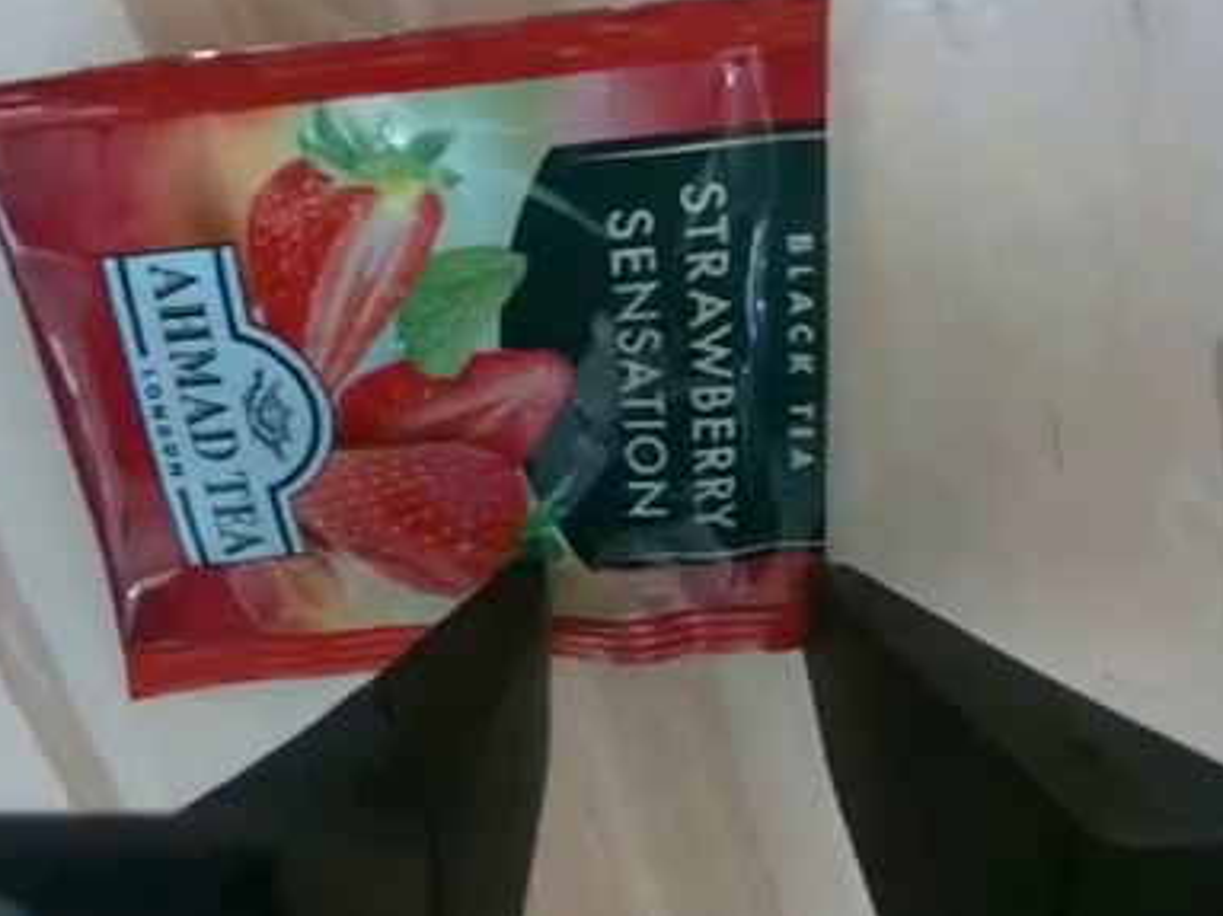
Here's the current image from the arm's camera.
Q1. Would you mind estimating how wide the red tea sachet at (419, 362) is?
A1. 6.1 cm

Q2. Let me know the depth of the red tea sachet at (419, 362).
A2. 8.0 cm

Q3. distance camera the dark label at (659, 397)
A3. 8.2 cm

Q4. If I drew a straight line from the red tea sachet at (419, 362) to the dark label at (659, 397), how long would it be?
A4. 1.9 cm

